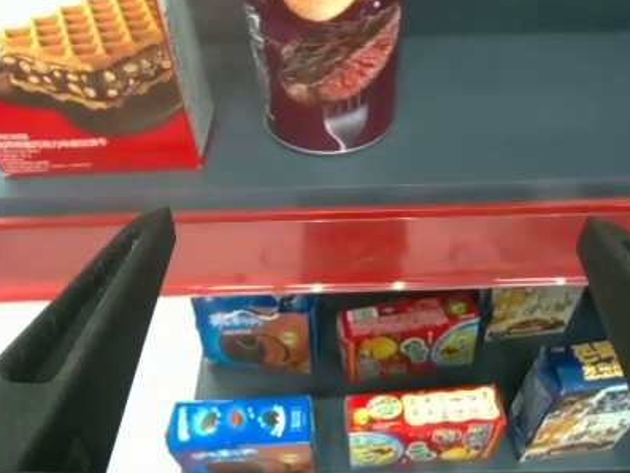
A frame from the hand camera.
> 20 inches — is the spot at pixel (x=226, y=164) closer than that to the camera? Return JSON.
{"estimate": true}
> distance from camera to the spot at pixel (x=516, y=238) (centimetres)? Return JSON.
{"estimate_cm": 22.6}
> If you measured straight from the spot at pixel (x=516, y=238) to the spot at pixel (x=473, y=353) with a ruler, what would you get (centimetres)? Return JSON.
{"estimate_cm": 37.2}
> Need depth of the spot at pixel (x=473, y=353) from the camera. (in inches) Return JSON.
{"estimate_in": 22.2}
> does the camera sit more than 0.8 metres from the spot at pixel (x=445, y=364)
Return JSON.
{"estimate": false}
